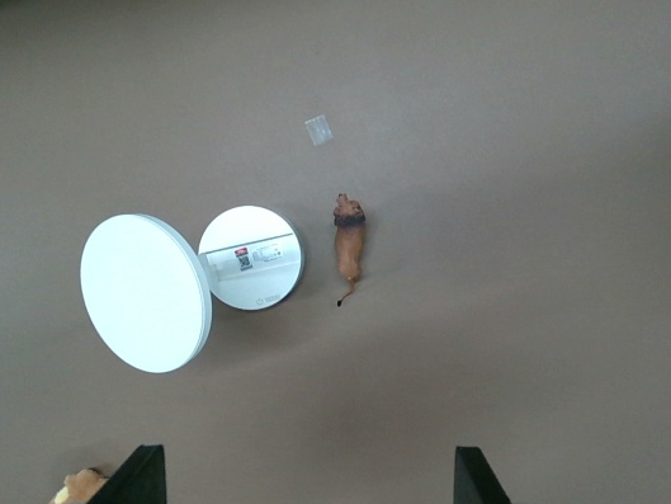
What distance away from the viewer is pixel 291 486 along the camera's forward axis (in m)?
0.599

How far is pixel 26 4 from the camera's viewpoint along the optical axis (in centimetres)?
58.3

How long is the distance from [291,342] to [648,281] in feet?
1.394

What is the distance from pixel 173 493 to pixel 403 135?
20.61 inches

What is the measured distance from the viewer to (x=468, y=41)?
1.830 ft

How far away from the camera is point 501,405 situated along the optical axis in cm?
57.8

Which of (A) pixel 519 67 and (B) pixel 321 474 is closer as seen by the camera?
(A) pixel 519 67

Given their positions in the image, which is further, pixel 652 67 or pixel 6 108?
pixel 6 108

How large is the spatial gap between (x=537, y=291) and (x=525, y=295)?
0.014 m

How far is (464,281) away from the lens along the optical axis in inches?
22.57

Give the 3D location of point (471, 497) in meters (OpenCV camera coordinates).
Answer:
(0.036, 0.065, 0.126)

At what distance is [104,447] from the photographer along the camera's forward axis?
23.99 inches

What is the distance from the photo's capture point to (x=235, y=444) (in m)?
0.600

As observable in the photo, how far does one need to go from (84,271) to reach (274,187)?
0.845 ft

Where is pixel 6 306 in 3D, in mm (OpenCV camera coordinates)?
(-406, 68, 606)

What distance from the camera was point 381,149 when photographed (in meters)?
0.570

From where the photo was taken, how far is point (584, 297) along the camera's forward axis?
56.6cm

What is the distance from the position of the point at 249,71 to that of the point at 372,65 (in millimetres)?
141

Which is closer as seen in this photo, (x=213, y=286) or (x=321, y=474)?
(x=213, y=286)

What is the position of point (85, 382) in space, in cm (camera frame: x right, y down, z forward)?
(-31.1, 16.3, 60.6)

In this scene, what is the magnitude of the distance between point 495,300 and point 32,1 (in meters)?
0.640
